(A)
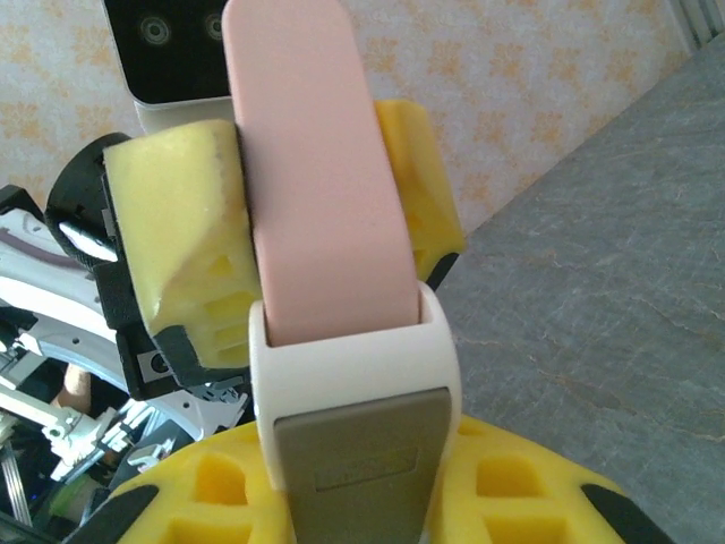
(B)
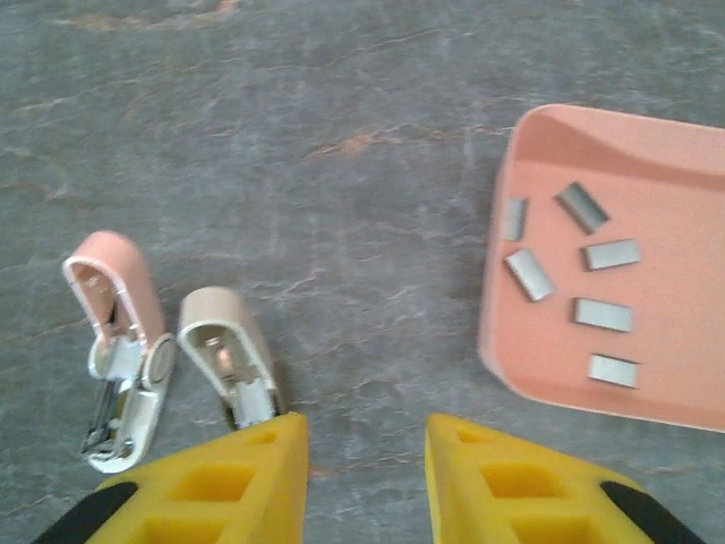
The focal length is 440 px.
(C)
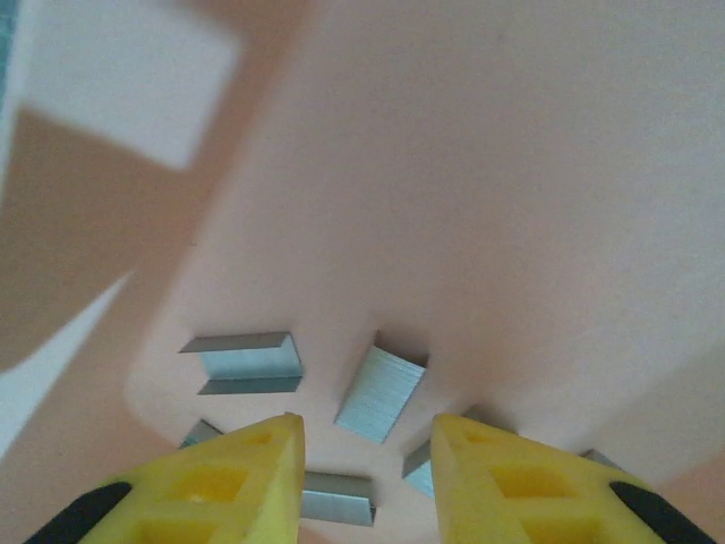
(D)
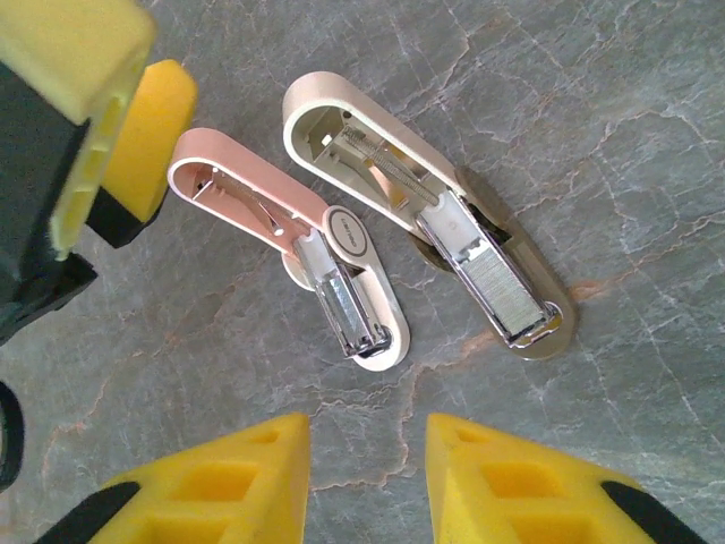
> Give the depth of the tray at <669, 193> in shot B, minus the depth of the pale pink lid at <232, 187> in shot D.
7.7 cm
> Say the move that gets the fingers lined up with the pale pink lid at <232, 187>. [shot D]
4.9 cm left, 2.9 cm up
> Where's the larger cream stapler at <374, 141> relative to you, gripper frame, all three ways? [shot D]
0.2 cm right, 5.0 cm up, 5.9 cm forward
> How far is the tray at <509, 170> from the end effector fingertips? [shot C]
Around 6.0 cm
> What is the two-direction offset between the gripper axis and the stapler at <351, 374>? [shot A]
0.3 cm left, 3.1 cm up
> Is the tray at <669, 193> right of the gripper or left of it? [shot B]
Right
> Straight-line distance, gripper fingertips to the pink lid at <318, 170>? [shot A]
Around 5.6 cm
